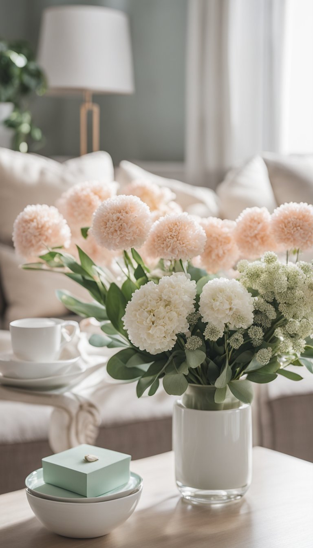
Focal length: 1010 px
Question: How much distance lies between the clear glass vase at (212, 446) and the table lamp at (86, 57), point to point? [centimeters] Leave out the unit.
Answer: 282.9

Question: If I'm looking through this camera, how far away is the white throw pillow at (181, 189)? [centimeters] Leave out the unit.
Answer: 315.0

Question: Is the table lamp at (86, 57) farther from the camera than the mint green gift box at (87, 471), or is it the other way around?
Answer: table lamp

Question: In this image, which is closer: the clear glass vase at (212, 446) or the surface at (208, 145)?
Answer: clear glass vase at (212, 446)

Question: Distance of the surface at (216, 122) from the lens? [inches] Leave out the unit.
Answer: 169.2

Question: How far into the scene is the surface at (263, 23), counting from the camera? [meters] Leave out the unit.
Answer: 4.111

